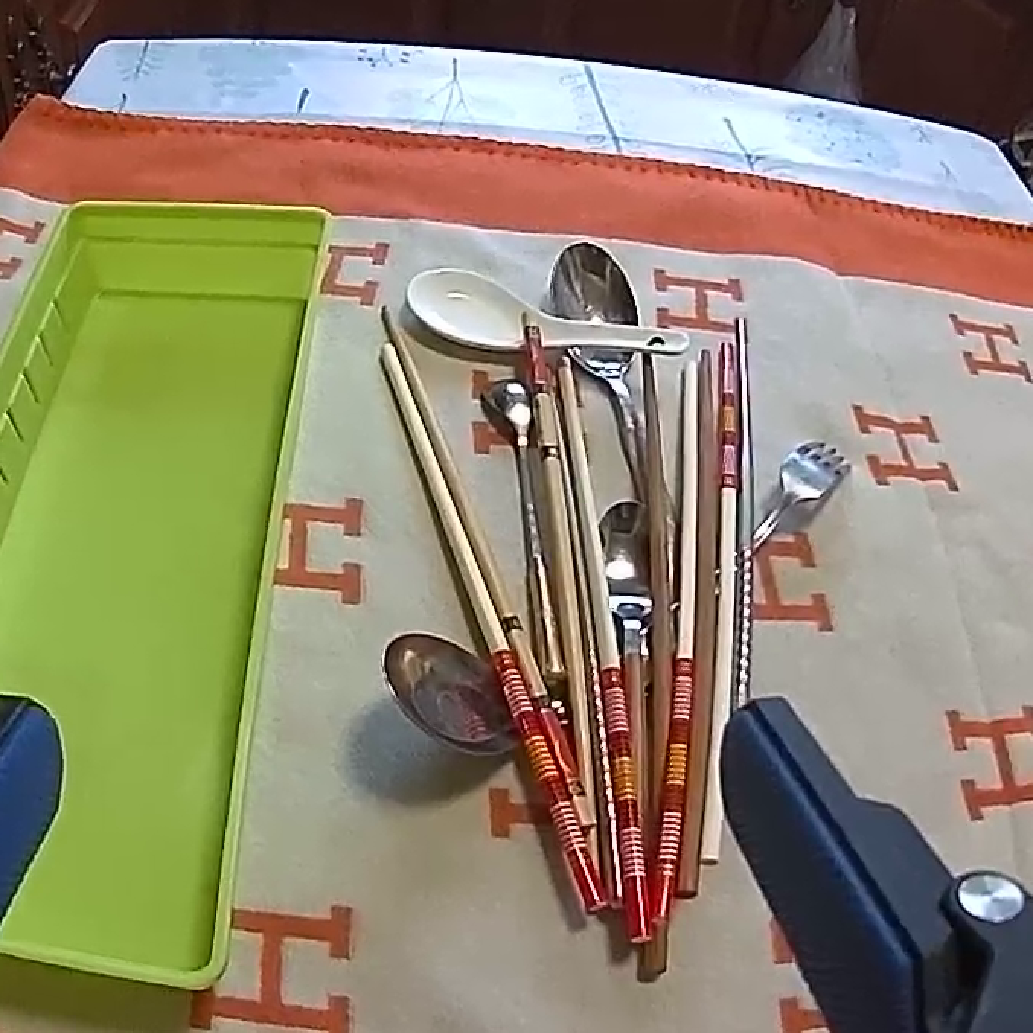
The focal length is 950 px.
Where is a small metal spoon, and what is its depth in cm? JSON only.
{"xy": [447, 692], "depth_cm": 27.5}
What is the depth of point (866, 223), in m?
0.490
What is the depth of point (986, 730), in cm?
28.3
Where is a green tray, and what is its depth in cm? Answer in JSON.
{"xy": [92, 561], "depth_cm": 32.0}
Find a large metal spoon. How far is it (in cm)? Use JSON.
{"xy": [590, 287], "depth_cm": 39.5}
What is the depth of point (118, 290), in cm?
40.8
